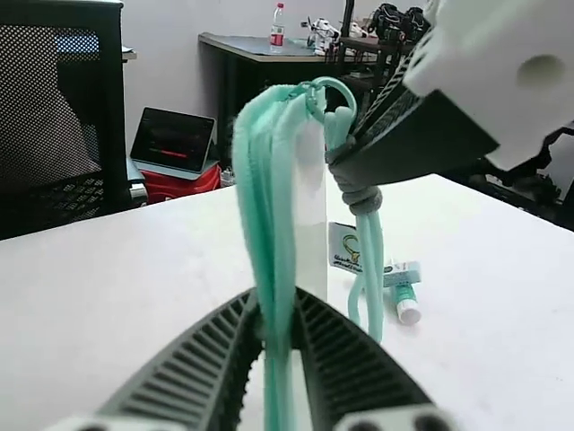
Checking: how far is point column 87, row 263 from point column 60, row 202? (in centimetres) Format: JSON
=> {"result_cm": 34.1}
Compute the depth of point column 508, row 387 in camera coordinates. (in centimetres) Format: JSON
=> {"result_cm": 31.4}
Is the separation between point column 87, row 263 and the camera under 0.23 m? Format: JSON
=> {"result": false}
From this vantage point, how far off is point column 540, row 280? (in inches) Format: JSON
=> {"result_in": 17.5}
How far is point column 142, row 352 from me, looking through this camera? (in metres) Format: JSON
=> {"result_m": 0.311}
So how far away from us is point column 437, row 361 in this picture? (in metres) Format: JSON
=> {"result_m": 0.329}
